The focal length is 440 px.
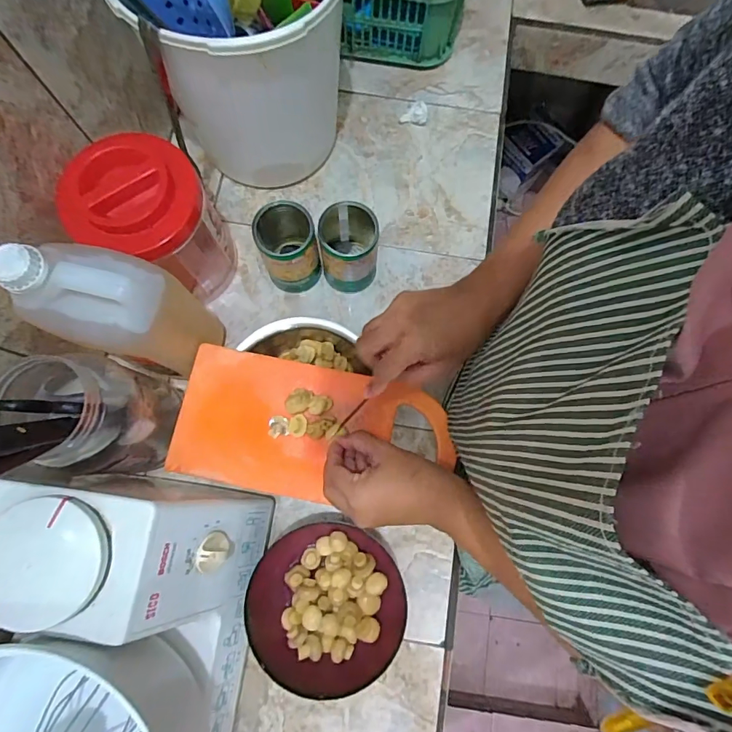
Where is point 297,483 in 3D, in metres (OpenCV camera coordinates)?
(-0.074, 0.126, 0.469)

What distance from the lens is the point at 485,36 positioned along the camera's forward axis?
0.72 meters

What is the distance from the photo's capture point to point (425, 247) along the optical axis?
0.62 m

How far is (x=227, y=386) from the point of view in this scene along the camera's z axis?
1.578 feet

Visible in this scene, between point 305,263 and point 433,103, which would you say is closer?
point 305,263

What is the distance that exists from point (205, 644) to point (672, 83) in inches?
24.95

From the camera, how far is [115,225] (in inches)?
17.21

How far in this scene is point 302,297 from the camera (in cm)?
60.7

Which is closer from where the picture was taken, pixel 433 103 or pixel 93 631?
pixel 93 631

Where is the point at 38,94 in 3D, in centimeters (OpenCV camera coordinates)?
(-30.8, -25.5, 41.1)

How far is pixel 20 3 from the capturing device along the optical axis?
1.246 ft

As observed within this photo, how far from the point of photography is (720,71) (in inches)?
7.28

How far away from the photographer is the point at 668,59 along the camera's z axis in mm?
313

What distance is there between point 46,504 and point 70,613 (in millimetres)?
88

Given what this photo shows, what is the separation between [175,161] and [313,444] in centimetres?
33.8

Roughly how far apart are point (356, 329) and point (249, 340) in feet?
0.50

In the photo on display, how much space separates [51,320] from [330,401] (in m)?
0.27

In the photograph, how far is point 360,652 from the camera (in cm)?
47.3

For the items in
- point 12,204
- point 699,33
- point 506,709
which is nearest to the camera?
point 699,33

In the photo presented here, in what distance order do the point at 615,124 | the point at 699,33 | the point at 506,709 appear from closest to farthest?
1. the point at 699,33
2. the point at 615,124
3. the point at 506,709

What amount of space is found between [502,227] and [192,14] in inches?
50.73

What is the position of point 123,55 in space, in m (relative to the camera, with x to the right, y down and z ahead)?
(-0.285, -0.364, 0.514)
